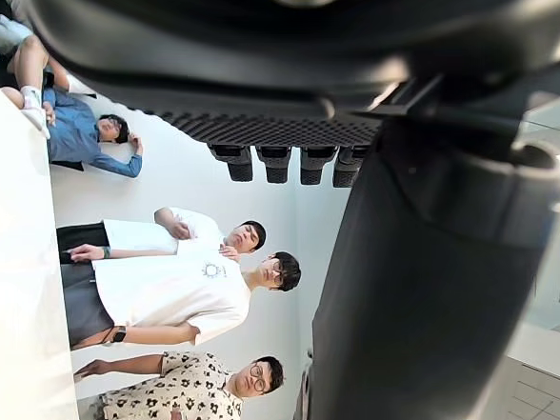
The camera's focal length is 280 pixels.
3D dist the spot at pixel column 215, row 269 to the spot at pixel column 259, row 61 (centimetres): 140.7
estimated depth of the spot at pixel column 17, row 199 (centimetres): 58.9
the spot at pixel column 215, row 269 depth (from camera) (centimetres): 138.2
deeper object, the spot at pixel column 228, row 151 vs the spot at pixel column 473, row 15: spot at pixel column 228, row 151
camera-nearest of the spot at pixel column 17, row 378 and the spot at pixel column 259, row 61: spot at pixel column 259, row 61
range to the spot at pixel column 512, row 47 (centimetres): 3.8
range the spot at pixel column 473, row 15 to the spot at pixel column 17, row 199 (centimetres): 77.8
